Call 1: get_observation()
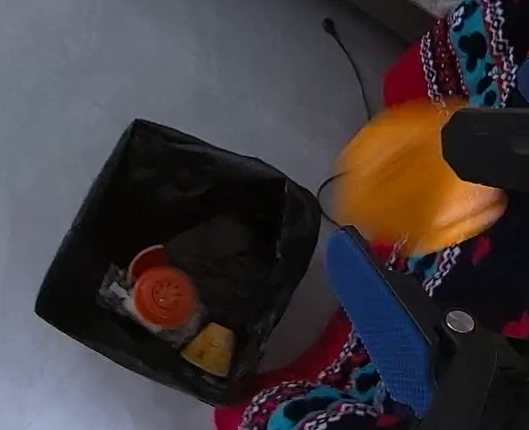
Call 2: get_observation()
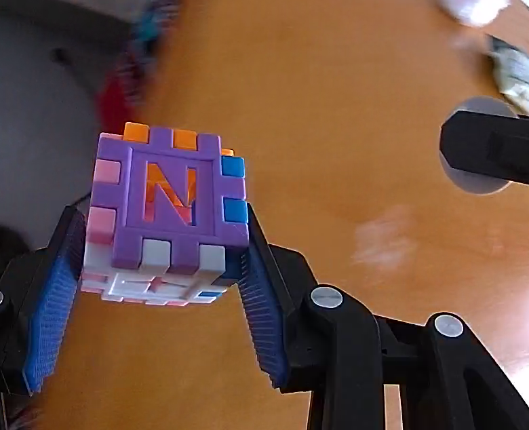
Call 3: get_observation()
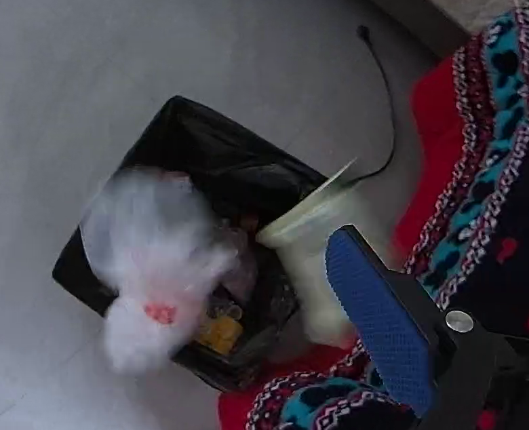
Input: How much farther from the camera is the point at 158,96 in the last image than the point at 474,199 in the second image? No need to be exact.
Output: 505 millimetres.
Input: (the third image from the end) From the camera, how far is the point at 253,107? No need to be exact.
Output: About 832 millimetres.
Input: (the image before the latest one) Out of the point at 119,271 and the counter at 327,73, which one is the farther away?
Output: The counter at 327,73.
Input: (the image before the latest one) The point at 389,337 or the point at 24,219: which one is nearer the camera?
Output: The point at 389,337.
